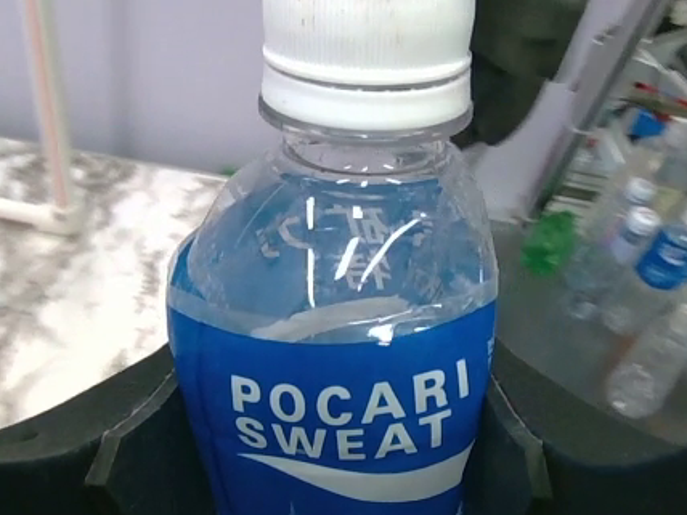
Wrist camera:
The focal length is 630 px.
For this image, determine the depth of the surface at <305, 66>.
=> 82 millimetres
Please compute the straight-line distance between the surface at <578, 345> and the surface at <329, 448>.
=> 796 millimetres
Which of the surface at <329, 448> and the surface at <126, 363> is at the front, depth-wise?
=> the surface at <329, 448>
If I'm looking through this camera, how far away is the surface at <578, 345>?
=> 817 millimetres
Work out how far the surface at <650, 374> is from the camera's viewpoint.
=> 752 millimetres
